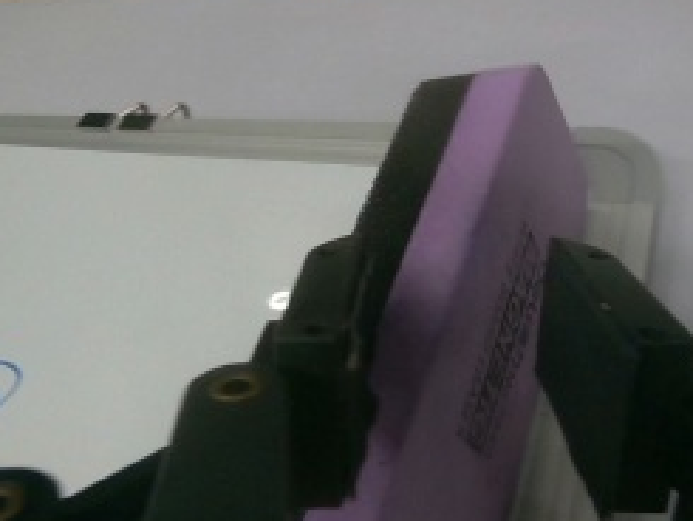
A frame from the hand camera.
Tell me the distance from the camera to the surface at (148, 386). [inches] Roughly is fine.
The surface at (148, 386) sits about 7 inches away.

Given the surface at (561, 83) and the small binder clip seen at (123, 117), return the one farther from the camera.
The small binder clip seen at (123, 117) is deeper.

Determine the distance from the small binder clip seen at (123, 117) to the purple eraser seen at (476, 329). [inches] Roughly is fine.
Just about 9 inches.

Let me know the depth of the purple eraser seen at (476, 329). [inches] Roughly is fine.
4 inches, roughly.

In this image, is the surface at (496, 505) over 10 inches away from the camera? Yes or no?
no

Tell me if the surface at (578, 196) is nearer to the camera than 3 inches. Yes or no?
no

